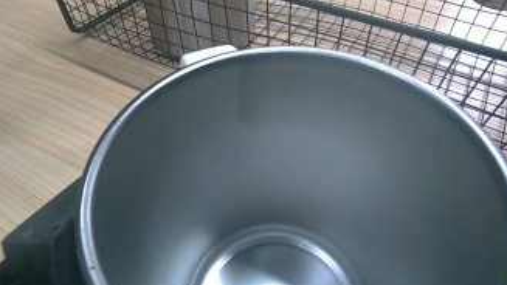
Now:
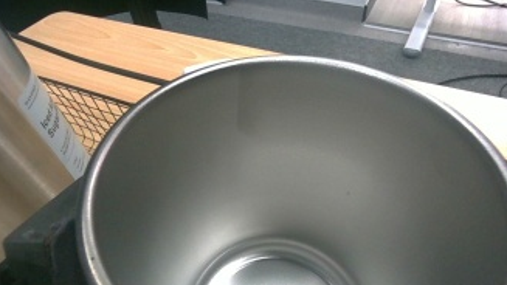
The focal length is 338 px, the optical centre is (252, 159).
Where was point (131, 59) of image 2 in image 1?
out of view
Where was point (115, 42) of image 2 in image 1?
out of view
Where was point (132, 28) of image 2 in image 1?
out of view
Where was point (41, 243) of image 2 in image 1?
on the gripper
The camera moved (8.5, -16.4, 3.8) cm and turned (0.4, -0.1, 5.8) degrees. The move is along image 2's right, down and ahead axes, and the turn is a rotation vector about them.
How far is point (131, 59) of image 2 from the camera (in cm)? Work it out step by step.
Same point in image 1: out of view, so can't triangulate
Depth by eye ≈ 42.2 cm
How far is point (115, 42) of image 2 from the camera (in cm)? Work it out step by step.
Same point in image 1: out of view, so can't triangulate
Depth by eye ≈ 45.5 cm
